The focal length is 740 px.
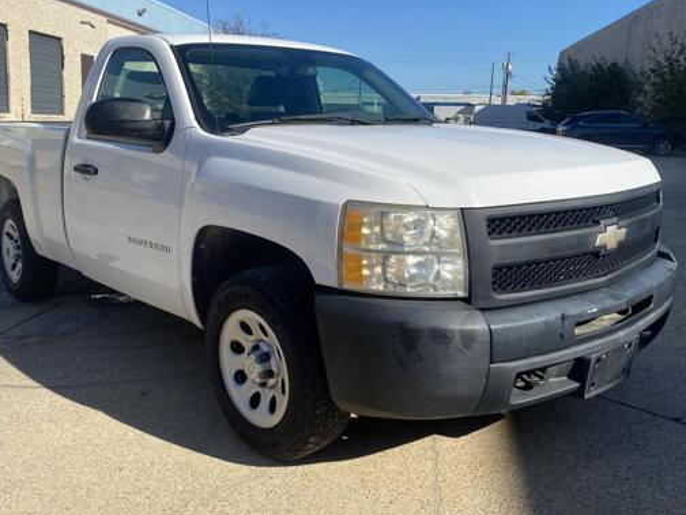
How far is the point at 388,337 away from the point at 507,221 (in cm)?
66

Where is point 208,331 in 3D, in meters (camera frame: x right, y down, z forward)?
(-0.64, 0.36, 3.53)

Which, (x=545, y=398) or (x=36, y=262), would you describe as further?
(x=36, y=262)

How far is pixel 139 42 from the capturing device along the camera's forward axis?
4.33 metres

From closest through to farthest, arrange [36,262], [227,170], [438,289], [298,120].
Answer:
[438,289], [227,170], [298,120], [36,262]

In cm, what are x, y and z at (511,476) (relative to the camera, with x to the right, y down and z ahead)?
(73, 95, 328)

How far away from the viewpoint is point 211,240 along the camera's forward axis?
3.53 m

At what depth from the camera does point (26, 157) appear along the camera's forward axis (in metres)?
5.13

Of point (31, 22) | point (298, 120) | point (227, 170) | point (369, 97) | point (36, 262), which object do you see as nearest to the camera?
point (227, 170)

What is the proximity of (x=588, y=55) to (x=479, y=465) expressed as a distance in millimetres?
44938

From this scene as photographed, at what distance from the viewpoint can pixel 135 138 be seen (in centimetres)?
386

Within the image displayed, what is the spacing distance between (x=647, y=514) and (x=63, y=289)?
4.97 m

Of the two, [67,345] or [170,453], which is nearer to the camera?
[170,453]

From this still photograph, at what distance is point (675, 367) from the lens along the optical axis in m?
4.61

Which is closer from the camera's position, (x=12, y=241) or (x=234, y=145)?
(x=234, y=145)

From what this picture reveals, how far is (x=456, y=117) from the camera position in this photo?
6134 mm

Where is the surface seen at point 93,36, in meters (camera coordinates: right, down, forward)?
(-9.57, -8.47, 27.67)

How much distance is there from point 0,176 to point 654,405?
5084mm

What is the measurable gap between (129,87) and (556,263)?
9.20 ft

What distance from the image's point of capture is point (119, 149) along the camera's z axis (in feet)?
13.3

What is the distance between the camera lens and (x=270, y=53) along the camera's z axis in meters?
4.47

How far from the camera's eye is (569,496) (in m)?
3.12

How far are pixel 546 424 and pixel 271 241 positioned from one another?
67.8 inches
